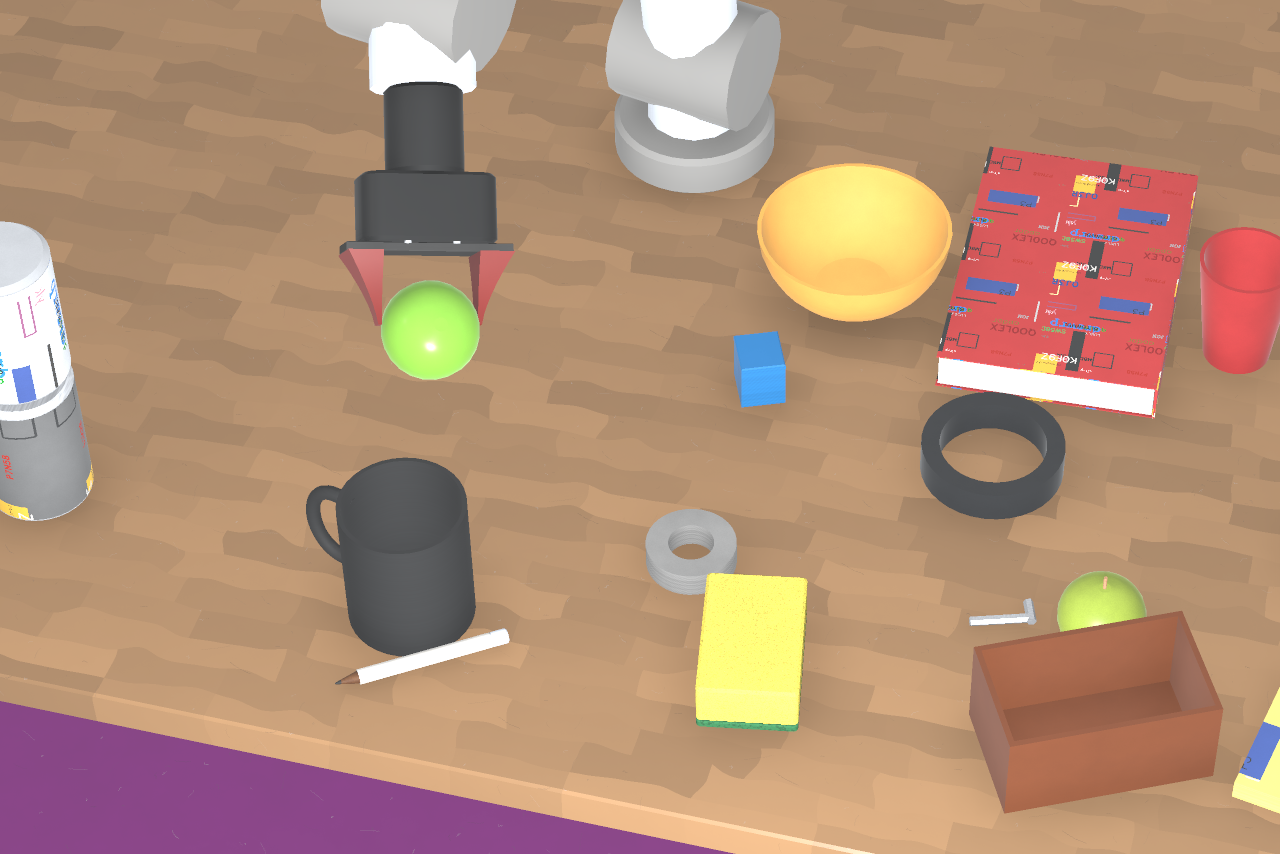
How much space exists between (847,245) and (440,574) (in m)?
0.487

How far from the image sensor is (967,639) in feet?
7.792

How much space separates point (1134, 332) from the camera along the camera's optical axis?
253.6cm

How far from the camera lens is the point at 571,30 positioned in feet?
9.303

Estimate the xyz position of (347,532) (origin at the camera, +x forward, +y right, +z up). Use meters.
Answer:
(2.315, -0.194, -0.070)

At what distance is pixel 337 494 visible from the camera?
2.358m

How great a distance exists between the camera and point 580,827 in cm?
321.9

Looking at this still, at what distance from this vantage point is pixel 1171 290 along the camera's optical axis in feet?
8.417

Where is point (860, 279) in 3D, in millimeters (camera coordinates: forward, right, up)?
(2618, 165, 111)

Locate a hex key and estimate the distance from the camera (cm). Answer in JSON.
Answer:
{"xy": [1007, 618], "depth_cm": 238.0}

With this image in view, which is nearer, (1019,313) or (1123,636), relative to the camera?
(1123,636)

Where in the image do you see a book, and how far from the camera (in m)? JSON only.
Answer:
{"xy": [1068, 282], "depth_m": 2.574}

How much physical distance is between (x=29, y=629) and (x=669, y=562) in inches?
17.40

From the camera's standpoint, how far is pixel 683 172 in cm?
267.6

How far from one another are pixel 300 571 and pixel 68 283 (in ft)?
1.162

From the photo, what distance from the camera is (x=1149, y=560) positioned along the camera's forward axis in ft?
7.945

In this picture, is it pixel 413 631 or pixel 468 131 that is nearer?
pixel 413 631

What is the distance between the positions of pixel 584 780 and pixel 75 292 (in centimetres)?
61.2

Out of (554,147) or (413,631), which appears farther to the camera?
(554,147)
